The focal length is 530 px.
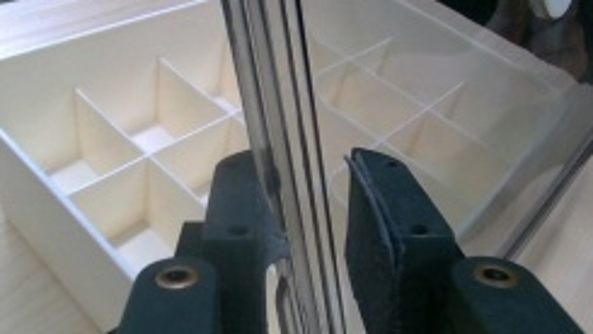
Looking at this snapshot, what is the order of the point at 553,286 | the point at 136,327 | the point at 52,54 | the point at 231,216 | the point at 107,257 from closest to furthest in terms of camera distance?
1. the point at 136,327
2. the point at 231,216
3. the point at 107,257
4. the point at 52,54
5. the point at 553,286

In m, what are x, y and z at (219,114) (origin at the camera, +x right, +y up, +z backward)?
(-0.044, 0.029, -0.291)

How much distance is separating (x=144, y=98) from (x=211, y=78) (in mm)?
56

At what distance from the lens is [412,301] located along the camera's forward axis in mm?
80

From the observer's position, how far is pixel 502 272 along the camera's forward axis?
7.5cm

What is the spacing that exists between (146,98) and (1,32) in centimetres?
14.7

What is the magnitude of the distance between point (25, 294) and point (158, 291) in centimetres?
20.3

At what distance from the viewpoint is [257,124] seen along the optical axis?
3.10 inches

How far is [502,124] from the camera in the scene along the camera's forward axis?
0.22 meters

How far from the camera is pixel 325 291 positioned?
0.09 m

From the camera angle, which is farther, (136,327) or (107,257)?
(107,257)

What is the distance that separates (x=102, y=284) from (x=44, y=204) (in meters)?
0.04

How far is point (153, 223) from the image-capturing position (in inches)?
10.64

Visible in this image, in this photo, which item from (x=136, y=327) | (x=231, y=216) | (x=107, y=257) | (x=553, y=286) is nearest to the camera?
(x=136, y=327)

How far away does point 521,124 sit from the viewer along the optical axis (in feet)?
0.77

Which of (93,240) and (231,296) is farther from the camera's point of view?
(93,240)

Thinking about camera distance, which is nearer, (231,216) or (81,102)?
(231,216)

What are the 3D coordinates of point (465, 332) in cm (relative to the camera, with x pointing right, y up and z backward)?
(2.1, -2.1, -6.9)

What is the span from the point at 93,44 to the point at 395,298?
235 millimetres

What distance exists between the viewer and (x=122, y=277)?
17.5 centimetres

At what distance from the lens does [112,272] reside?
0.589ft

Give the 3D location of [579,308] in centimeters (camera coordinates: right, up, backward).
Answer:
(16.5, -8.3, -32.1)
